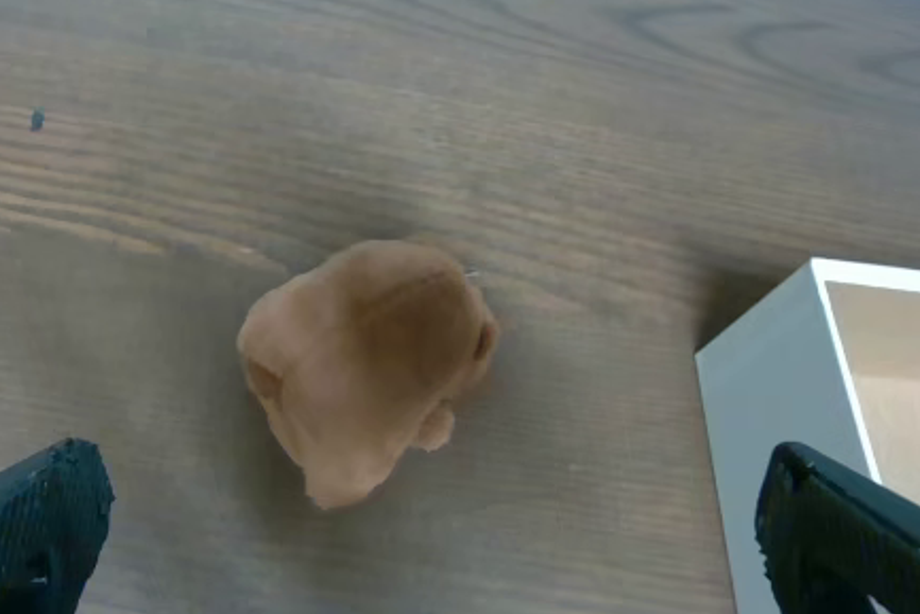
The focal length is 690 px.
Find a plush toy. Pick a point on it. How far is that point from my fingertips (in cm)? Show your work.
Where the fingertips would meet: pixel (415, 478), depth ≈ 9.5 cm
Plush toy: pixel (368, 338), depth ≈ 25.7 cm
Forward = object depth - fingertip depth = 25.7 - 9.5 = 16.2 cm
Right of the fingertips ≈ -1.9 cm
Down from the fingertips ≈ 0.5 cm
Distance = sqrt(forward^2 + right^2 + down^2) = sqrt(16.2^2 + (-1.9)^2 + 0.5^2) = 16.3 cm
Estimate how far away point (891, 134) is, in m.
0.479
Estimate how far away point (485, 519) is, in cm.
30.6
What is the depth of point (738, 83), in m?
0.483
